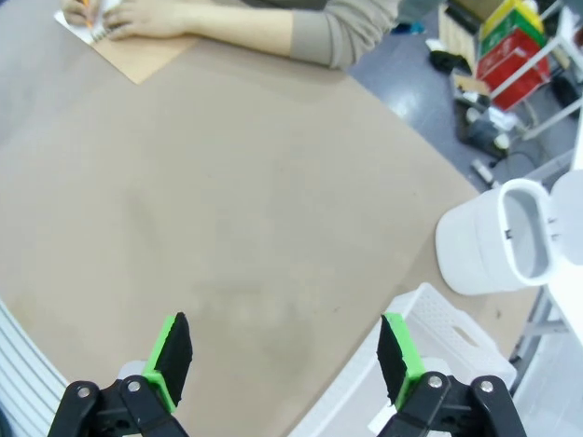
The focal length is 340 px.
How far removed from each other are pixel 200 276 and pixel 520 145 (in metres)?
2.219

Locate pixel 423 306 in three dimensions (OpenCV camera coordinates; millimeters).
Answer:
(165, 108, 392)

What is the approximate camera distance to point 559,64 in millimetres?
1734

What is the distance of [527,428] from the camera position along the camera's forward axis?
3.519 ft

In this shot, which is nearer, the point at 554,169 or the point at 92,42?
the point at 92,42

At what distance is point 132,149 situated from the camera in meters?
0.408

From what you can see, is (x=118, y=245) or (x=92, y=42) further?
(x=92, y=42)

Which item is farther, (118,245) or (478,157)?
(478,157)

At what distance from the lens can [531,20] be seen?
164.4 cm

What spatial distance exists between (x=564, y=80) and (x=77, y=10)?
10.774 feet

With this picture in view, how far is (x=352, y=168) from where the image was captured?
465mm

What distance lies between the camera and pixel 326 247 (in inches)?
16.83

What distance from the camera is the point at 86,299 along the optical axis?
349mm

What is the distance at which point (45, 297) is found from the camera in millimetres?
336

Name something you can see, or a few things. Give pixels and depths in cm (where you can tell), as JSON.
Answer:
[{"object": "notebook", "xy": [141, 56], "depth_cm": 44.6}, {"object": "white mesh basket", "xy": [430, 317]}]

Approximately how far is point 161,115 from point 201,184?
0.119 meters

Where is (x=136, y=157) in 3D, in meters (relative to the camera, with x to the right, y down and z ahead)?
(-0.201, -0.081, 0.407)

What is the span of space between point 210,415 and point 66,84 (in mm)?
507
